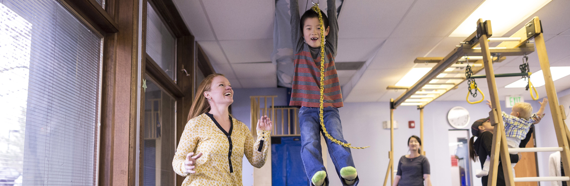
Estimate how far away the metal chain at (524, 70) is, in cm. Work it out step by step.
Edge pixels: (523, 55), (527, 90)
Physical size ~ 31.8 cm
Size in pixels = sqrt((527 - 523)**2 + (90 - 55)**2) = 35 px
Focal length ~ 400 px
Distance from the camera = focal length * physical size / size in pixels = 400 * 31.8 / 35 = 363.4 cm
